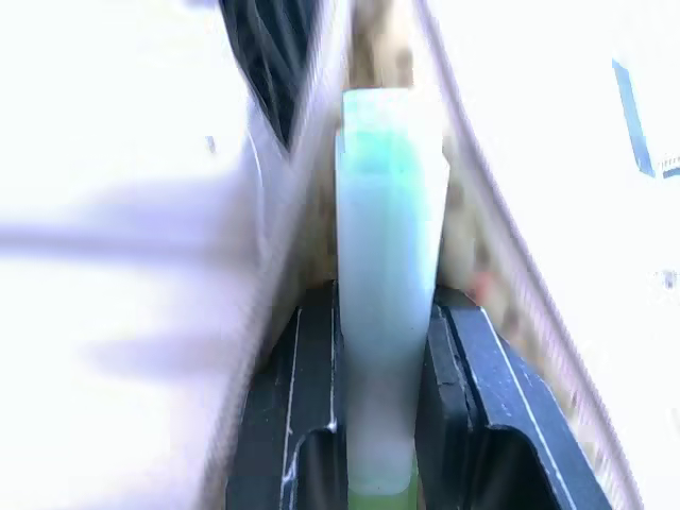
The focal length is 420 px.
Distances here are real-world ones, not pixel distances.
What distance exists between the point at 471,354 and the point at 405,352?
0.035 feet

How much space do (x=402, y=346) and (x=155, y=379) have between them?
0.104 m

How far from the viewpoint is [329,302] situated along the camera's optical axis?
0.076 m

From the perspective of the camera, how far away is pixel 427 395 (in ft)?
0.216

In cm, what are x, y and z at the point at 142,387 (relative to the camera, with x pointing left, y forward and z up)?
(6.3, 13.7, -4.4)

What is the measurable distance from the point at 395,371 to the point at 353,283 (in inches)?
0.68

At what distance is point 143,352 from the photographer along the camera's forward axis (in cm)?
14.1

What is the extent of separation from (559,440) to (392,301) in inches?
1.15

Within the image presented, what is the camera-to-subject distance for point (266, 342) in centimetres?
7.3

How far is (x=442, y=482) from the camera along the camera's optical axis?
6.2 centimetres

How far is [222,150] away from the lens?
176 millimetres

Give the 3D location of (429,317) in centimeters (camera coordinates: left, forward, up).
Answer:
(-1.6, 7.1, -1.1)

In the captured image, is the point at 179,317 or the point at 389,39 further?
the point at 179,317

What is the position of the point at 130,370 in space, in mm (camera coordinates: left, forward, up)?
(67, 137, -38)

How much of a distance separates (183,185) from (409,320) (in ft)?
0.411

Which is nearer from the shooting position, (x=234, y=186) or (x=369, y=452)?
(x=369, y=452)

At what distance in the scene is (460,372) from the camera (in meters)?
0.063

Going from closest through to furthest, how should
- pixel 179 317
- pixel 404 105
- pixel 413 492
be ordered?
pixel 404 105 < pixel 413 492 < pixel 179 317

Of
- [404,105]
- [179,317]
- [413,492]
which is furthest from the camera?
[179,317]

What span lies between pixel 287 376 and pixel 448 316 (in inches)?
1.19

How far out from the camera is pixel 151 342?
14.3 centimetres

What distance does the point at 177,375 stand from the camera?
14.4 cm

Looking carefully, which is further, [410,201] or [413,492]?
[413,492]
